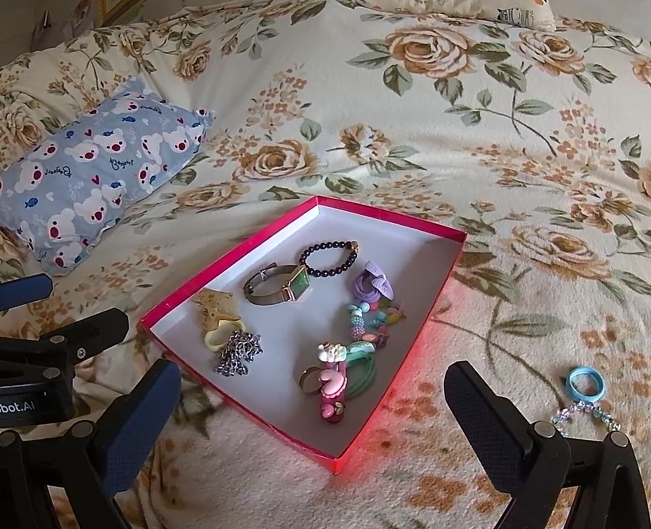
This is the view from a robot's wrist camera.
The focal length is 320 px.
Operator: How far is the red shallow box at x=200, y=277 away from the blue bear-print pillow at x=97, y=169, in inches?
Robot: ~17.0 inches.
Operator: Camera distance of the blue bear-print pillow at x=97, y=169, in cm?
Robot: ~49.4 centimeters.
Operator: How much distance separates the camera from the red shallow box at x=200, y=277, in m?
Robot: ~0.304 meters.
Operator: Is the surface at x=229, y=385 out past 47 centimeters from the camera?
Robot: No.
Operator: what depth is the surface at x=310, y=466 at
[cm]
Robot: ~17.1 centimeters.
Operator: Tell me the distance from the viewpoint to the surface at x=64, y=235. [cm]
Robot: ~44.0 centimeters.
